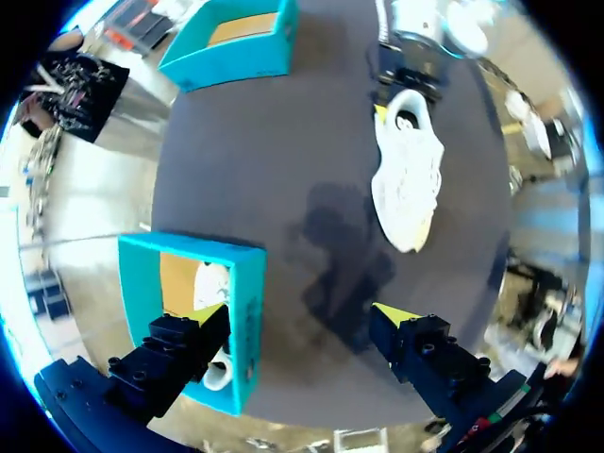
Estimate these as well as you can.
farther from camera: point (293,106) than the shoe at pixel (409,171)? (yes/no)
yes
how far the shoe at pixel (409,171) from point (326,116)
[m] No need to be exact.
approx. 0.21 metres
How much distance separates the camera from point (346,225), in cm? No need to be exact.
approx. 37 centimetres
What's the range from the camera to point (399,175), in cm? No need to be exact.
approx. 28 centimetres
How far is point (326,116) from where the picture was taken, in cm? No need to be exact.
approx. 36 centimetres
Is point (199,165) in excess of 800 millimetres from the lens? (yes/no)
no
